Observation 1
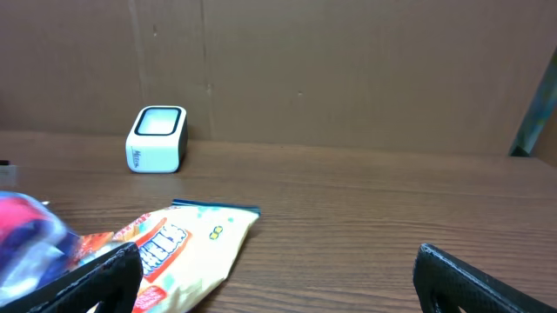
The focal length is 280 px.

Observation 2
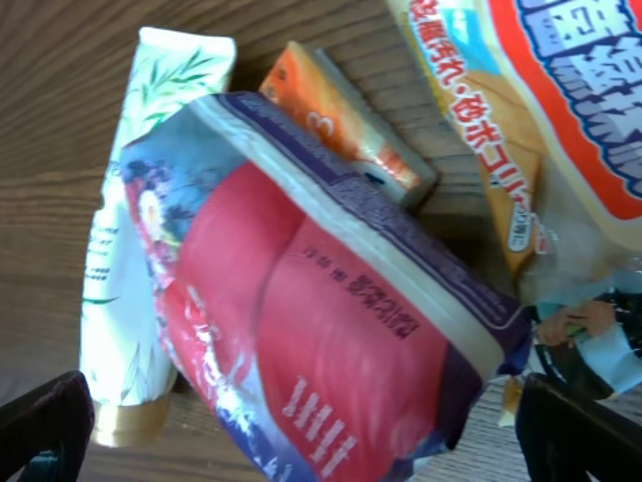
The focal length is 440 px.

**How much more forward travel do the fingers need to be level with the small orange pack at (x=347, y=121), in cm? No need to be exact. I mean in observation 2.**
9

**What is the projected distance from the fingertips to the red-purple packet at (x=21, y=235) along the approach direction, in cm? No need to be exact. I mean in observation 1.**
11

